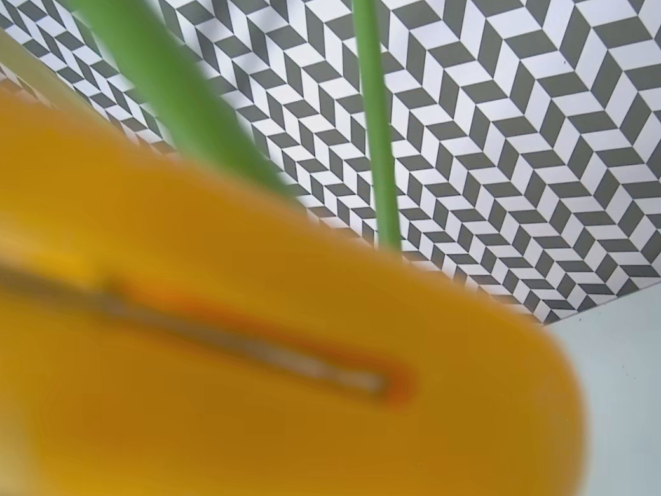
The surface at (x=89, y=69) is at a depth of 547mm.
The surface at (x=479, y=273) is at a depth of 488mm.
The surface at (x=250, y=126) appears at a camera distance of 499mm.
